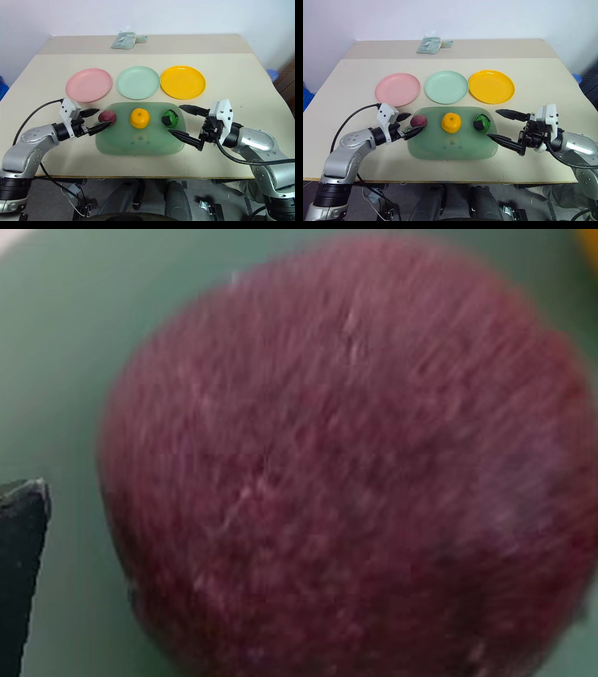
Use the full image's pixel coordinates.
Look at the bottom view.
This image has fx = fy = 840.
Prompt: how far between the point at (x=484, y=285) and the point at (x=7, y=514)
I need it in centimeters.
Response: roughly 6 cm

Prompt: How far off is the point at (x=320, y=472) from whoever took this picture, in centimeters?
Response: I'd estimate 8 cm.

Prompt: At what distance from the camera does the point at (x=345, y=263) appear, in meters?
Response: Somewhere near 0.10 m.

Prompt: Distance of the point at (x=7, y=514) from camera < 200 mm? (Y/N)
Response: Y

